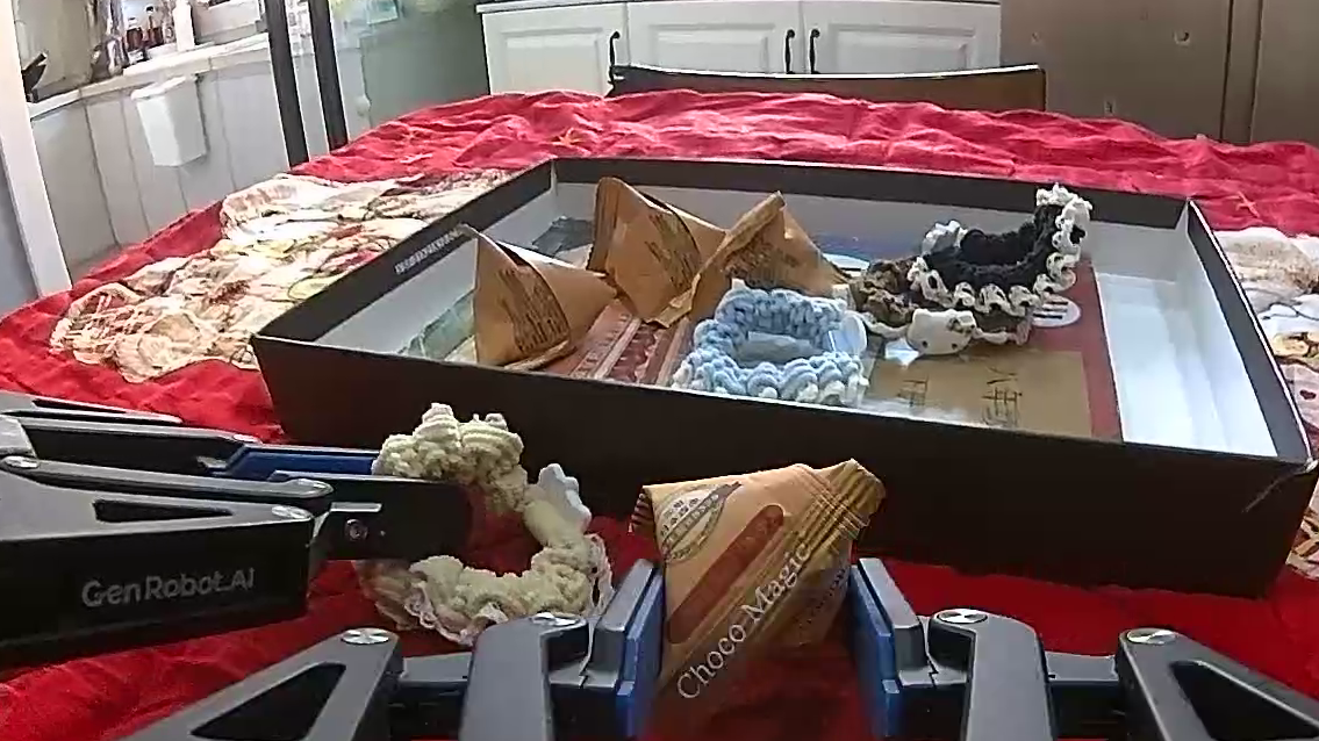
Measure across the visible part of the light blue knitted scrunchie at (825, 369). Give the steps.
True size ≈ 5.4 cm
Opposite edges: (694, 337), (859, 351)
Apparent size = √((859 - 694)² + (351 - 337)²) = 166 px
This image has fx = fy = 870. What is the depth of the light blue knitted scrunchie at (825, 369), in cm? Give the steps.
Distance = focal length × true size / apparent size = 870 × 5.4 / 166 = 28.3 cm
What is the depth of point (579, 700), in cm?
8.9
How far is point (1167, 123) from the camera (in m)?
1.308
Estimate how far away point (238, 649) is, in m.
0.186
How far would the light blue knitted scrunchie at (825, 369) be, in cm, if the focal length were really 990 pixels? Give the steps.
Distance = focal length × true size / apparent size = 990 × 5.4 / 166 = 32.2 cm
